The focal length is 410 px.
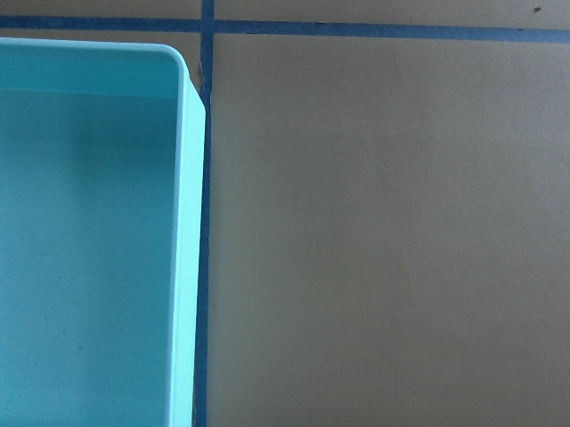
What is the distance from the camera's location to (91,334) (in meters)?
0.345

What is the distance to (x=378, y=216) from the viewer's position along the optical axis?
34.0 centimetres

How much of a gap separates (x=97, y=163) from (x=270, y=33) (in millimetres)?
175

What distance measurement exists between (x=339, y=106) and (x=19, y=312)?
1.040ft

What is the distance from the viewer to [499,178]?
1.107ft

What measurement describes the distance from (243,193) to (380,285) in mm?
137

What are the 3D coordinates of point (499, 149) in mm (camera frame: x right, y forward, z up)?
(174, 336, 51)

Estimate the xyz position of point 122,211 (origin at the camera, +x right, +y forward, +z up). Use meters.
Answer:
(-0.134, 0.338, 0.001)

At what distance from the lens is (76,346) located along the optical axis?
1.135ft

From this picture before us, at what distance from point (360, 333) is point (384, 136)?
165 mm

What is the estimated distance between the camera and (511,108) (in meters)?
0.333

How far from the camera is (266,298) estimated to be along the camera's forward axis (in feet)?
1.133

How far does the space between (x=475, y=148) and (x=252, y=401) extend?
0.282 metres

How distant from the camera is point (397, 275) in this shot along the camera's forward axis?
344mm

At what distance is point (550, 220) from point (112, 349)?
381 mm

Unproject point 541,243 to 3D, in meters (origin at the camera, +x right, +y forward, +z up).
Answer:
(0.212, 0.341, -0.026)

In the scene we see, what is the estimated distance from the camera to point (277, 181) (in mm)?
338

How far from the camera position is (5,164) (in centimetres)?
33.5
